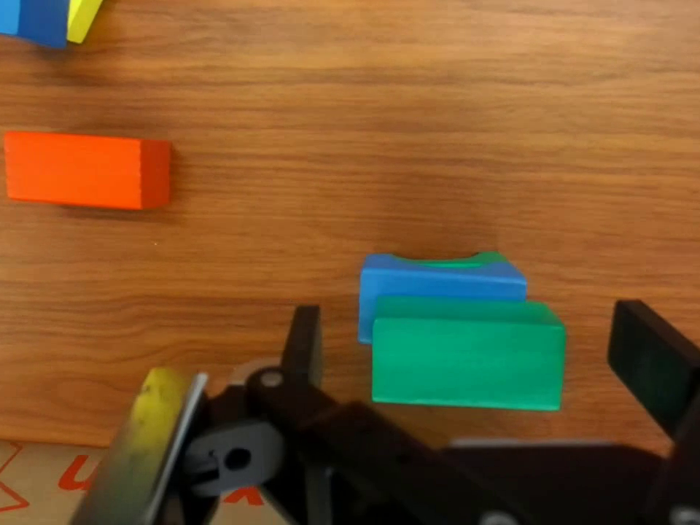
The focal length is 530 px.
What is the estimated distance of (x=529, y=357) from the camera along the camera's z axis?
0.177m

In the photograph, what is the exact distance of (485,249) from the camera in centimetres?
26.2

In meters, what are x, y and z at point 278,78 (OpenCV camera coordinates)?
(-0.034, -0.087, 0.256)

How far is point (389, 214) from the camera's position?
0.862 ft

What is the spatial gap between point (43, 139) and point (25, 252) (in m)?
0.075

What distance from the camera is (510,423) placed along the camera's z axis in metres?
0.279

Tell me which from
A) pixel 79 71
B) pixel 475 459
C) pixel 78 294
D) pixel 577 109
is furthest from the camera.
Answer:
pixel 78 294

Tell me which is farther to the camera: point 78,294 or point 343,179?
point 78,294

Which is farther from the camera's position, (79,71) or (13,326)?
(13,326)

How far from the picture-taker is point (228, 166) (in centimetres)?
26.6

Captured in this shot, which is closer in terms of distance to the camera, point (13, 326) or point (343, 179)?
point (343, 179)

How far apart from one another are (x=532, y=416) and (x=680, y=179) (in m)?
0.138

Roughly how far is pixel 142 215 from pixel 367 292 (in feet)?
0.438

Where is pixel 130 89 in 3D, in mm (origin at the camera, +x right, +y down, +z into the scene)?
(-105, -83, 264)

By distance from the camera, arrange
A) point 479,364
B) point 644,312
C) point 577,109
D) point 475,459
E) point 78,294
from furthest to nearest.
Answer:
point 78,294 → point 577,109 → point 479,364 → point 644,312 → point 475,459

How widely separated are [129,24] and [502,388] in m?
0.233

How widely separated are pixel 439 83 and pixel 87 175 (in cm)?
16.2

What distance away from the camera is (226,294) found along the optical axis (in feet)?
0.915

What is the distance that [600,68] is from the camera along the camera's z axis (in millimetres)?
239

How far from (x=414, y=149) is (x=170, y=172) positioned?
0.120 metres

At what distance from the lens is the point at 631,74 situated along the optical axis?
9.34 inches

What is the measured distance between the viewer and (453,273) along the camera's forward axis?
203 millimetres

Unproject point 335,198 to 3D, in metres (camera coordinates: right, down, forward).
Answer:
(-0.007, -0.031, 0.264)
